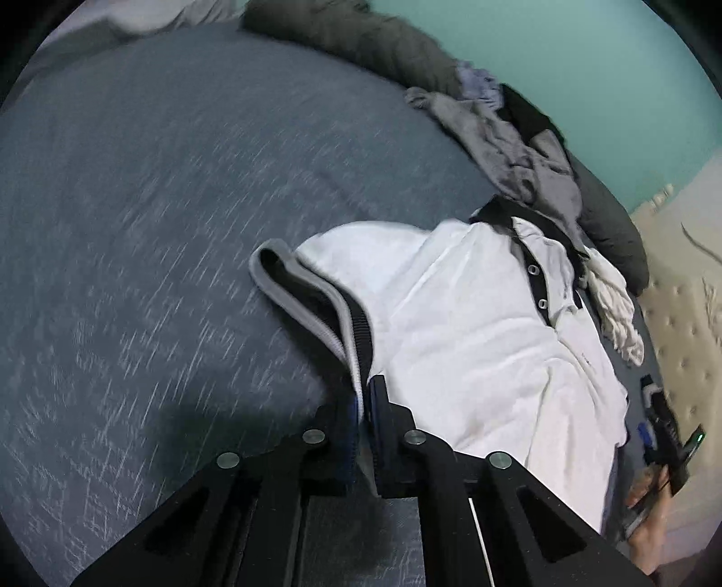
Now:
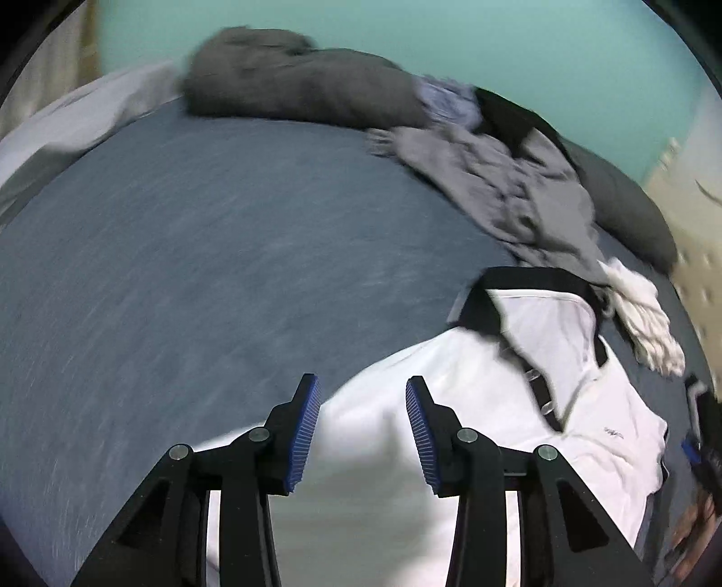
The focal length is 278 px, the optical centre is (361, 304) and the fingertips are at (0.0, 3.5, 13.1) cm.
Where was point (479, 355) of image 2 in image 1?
[495, 243]
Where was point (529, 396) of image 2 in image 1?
[529, 288]
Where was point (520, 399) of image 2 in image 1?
[523, 287]
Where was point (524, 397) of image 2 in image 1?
[525, 287]
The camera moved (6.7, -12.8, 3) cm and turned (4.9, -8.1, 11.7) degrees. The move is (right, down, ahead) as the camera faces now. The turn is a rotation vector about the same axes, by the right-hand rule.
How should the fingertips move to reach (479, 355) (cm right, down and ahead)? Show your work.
Same point in image 1: (495, 243)
Lens distortion: too large to triangulate
Estimated depth ≈ 25.1 cm
Right of the camera ≈ 11.5 cm
Down from the camera ≈ 4.9 cm
Offset = (right, down, depth) − fingertips = (11.5, 4.9, 25.1) − (0.0, 3.5, 13.1) = (11.5, 1.4, 12.0) cm
Between the fingers? no
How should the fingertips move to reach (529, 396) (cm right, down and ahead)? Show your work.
Same point in image 1: (529, 288)
Lens distortion: too large to triangulate
Estimated depth ≈ 23.0 cm
Right of the camera ≈ 16.8 cm
Down from the camera ≈ 9.1 cm
Offset = (right, down, depth) − fingertips = (16.8, 9.1, 23.0) − (0.0, 3.5, 13.1) = (16.8, 5.6, 9.9) cm
Between the fingers? no
